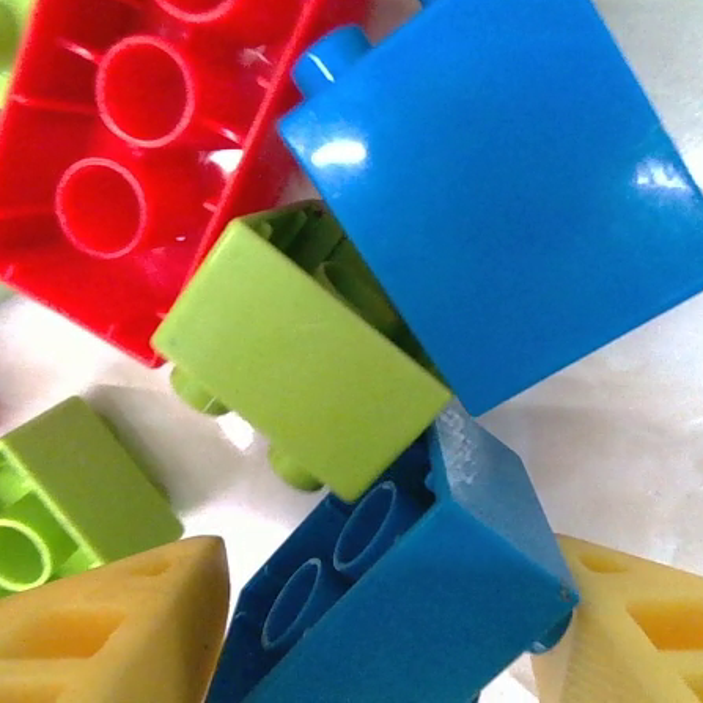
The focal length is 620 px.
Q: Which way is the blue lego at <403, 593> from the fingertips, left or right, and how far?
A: right by 0.3 cm
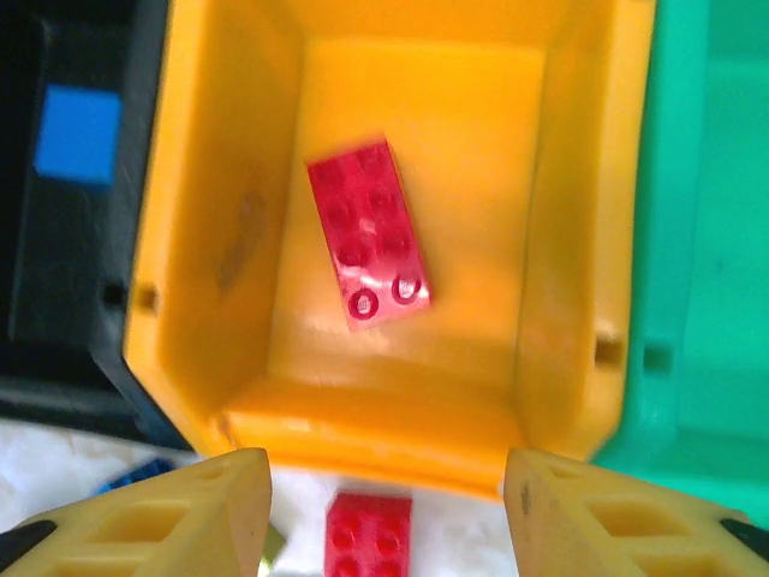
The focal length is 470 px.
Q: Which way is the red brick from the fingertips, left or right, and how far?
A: left by 0.6 cm
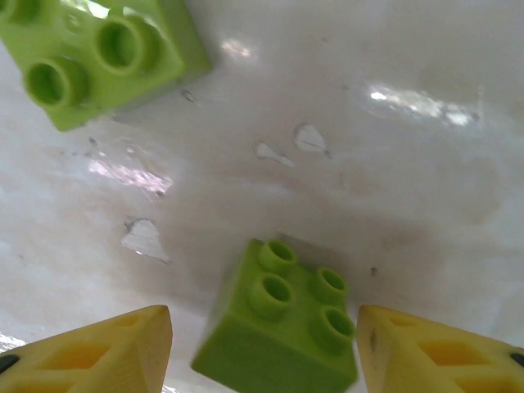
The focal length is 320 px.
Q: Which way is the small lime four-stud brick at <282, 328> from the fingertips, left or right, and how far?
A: right by 0.4 cm
